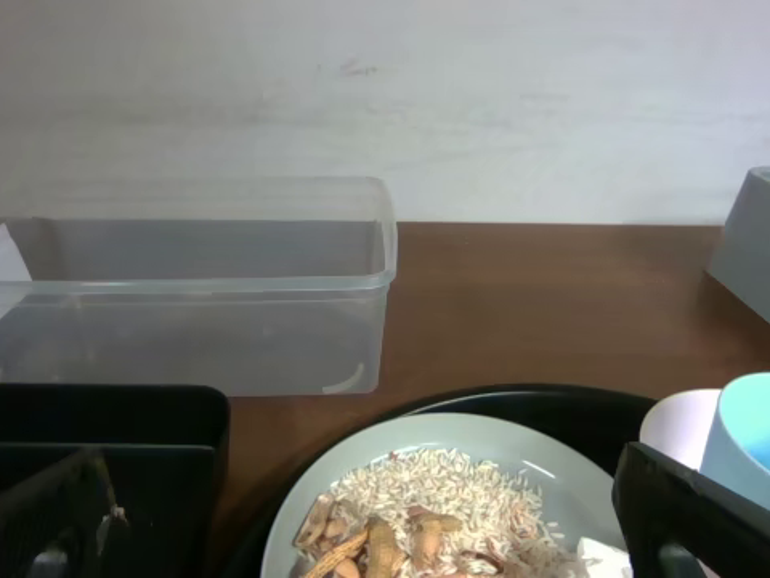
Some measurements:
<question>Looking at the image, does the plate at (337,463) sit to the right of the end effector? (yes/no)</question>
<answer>no</answer>
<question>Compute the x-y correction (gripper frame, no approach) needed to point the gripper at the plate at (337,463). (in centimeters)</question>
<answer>Shift 1.6 cm to the left and 14.2 cm down.</answer>
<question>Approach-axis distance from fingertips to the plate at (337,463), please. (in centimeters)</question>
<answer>Estimated 14.8 cm.</answer>
